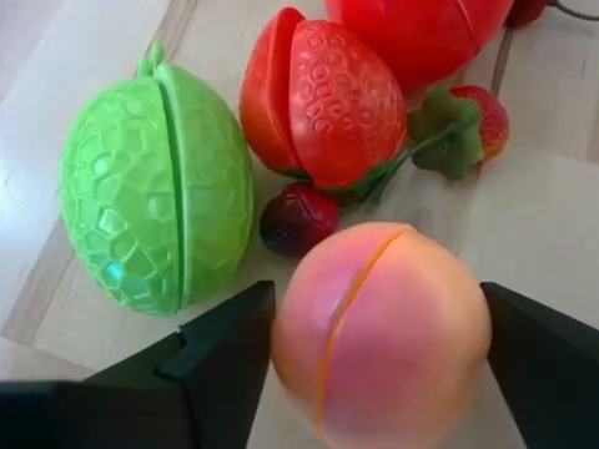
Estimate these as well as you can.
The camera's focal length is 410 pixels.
If the dark berry were slid to the small strawberry at (476, 122), which way would it move in the image, down or up?
up
What horizontal direction, left or right, takes the small strawberry at (476, 122) to the large strawberry at (331, 106) in this picture?
left
Which horizontal direction should the green fruit at (157, 198) be moved so that it is in the centre of the image, not off to one side?
right
Is the green fruit at (157, 198) narrow enough to fit in the gripper, which opens to 8 centimetres? Yes or no?
yes
The dark berry is fixed in place; which horizontal direction should the small strawberry at (476, 122) be shifted to reach it?
left
To place the large strawberry at (331, 106) at the dark berry, would a person move it down or up in the picture?
down
